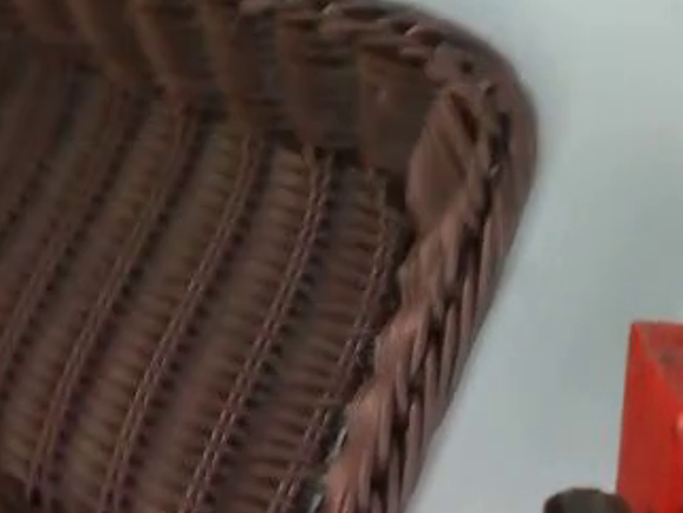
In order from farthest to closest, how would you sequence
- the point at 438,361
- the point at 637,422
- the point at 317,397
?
the point at 317,397 → the point at 438,361 → the point at 637,422

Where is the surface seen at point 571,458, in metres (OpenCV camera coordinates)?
(0.064, 0.056, 0.357)

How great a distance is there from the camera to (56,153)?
398 mm

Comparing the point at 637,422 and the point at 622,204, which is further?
the point at 622,204

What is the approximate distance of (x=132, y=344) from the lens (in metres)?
0.38

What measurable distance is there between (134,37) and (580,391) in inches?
6.45

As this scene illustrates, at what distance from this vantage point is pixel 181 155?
390 millimetres

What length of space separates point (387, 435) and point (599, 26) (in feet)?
0.52

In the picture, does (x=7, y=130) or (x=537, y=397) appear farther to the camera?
(x=7, y=130)

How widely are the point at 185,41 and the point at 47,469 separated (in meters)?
0.13

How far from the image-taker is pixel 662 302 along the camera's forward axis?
364mm

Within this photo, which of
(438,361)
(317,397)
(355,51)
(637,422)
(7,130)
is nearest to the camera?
(637,422)

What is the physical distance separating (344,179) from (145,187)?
0.06m

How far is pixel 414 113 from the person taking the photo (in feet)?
1.13

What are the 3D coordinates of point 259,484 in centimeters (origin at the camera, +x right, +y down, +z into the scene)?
(-2.2, 6.2, 35.8)

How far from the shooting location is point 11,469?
37.3 centimetres

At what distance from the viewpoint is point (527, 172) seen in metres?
0.32

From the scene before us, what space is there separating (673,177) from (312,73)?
11.0 centimetres

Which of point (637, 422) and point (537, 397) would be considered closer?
point (637, 422)

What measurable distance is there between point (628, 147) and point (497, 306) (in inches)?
2.43

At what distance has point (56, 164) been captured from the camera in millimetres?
397

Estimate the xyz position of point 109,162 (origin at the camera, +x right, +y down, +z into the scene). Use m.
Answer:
(-0.070, -0.029, 0.394)

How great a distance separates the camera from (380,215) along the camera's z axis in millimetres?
373
